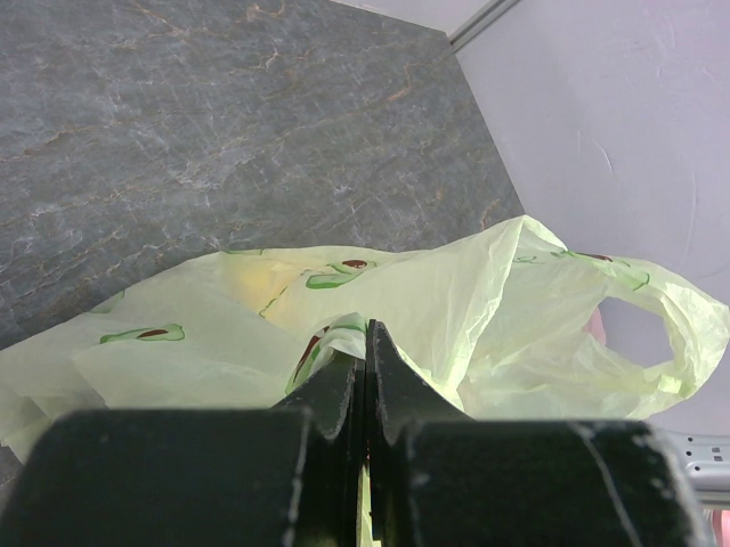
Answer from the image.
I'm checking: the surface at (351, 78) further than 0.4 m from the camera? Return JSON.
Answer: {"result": true}
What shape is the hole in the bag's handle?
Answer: A rounded oval loop
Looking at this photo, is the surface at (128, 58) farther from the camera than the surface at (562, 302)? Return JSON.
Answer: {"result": true}
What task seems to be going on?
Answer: The gripper seems to be grasping a plastic bag to move or open it.
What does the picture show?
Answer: A dark gripper holds a pale green plastic bag with avocado-like prints over a grey marble-patterned surface, beside a pale wall or panel.
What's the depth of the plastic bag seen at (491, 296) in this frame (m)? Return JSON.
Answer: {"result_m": 0.195}
